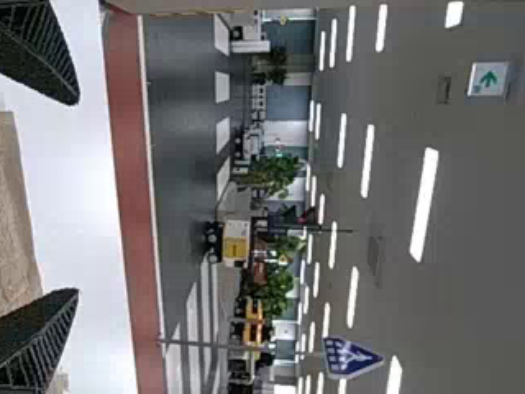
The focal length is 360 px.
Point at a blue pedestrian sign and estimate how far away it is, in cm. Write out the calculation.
Pixel: (353, 360)
Opposite edges: (325, 358), (383, 358)
Span in pixels = 383 - 325 = 58 px
Real span: about 49.6 cm
Distance from the camera = focal length * real span / span in pixels = 360 * 49.6 / 58 = 307.9 cm
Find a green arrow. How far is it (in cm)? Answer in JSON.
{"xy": [488, 79], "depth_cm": 248.6}
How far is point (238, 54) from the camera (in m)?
9.73
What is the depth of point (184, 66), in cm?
417.3
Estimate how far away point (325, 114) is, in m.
10.85
